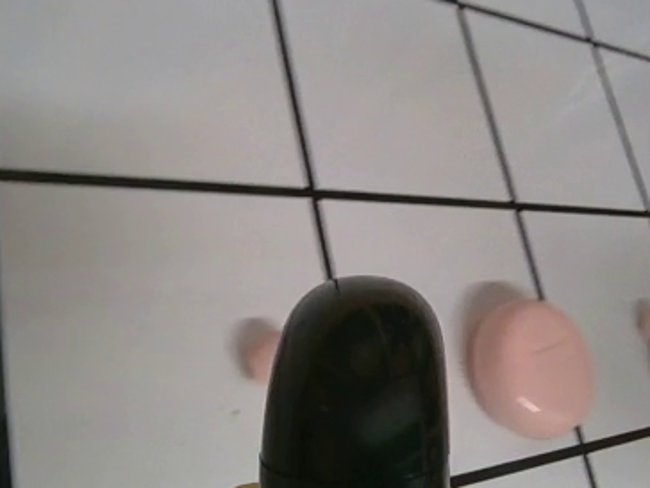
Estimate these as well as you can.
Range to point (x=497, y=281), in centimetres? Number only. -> 27.0
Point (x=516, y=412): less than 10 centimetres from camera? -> No.
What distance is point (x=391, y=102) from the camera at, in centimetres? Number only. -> 27.5
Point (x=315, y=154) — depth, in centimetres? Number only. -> 24.4
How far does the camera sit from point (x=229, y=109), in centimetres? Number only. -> 23.2
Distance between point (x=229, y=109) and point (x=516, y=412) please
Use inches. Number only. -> 5.4
